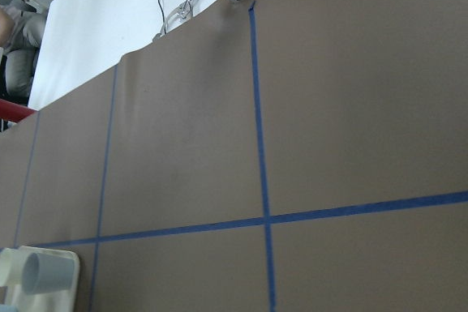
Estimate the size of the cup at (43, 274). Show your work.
Real size: about 9.7 cm
Edges: (23, 271), (72, 279)
Size in pixels = sqrt((72 - 23)^2 + (279 - 271)^2) = 50 px
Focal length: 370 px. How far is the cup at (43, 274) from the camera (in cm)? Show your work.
Depth = focal length * real size / size in pixels = 370 * 9.7 / 50 = 71.8 cm
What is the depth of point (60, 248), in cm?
82.0
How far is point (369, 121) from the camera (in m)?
0.433
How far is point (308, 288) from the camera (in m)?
0.424
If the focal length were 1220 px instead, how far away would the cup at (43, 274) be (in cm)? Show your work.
Depth = focal length * real size / size in pixels = 1220 * 9.7 / 50 = 236.7 cm
